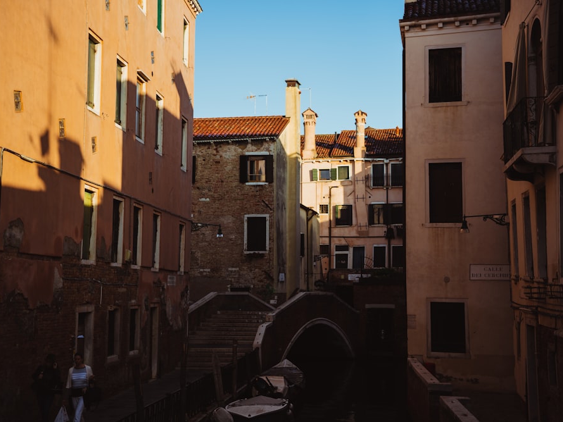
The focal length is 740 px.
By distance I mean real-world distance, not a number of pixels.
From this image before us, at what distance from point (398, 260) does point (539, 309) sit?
2764cm

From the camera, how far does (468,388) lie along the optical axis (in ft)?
51.8

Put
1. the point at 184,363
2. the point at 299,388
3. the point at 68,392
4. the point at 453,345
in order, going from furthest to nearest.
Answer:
the point at 299,388
the point at 453,345
the point at 184,363
the point at 68,392

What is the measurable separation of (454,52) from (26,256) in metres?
10.7

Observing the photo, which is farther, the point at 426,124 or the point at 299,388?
the point at 299,388

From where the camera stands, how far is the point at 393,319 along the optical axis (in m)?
32.0

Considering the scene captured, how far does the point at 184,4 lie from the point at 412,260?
8876mm

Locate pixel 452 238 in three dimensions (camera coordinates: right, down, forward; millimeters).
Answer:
(3769, 600, 16288)

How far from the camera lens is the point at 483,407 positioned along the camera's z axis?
13.9 metres

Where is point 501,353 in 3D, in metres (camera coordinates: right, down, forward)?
(4.68, 3.04, 15.72)

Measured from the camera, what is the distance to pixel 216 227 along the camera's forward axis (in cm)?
2799

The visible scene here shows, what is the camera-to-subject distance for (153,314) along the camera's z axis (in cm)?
1704

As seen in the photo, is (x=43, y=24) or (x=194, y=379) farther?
(x=194, y=379)

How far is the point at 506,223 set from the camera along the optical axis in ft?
51.2

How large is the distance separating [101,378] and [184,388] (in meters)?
1.92

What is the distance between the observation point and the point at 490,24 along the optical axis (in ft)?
54.1

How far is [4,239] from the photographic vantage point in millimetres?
9958

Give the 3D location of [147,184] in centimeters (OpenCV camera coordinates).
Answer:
(-294, -58, 1608)

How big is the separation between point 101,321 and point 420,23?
957 cm

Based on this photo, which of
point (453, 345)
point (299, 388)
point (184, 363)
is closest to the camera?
point (184, 363)

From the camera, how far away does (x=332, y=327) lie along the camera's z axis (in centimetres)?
3053

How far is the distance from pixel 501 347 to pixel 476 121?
195 inches

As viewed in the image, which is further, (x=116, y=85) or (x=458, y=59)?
(x=458, y=59)
